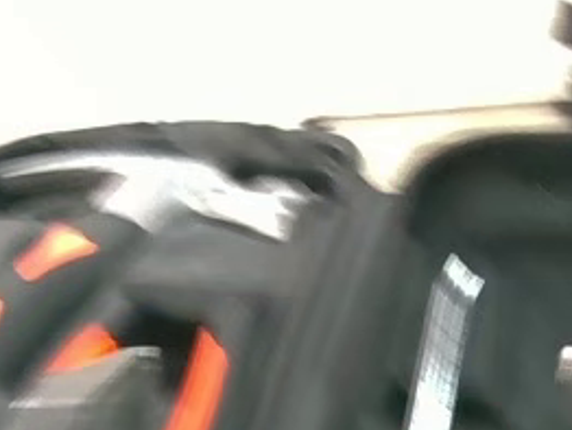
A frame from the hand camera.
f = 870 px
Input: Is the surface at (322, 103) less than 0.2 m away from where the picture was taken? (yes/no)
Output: no
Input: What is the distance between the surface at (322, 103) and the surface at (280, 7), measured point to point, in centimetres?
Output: 10.4 cm
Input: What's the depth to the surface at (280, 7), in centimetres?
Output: 43.3 cm
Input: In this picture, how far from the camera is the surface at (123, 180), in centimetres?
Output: 27.1 cm
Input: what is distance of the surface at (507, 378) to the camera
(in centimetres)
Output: 18.4 cm
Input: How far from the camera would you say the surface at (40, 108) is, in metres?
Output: 0.389 m
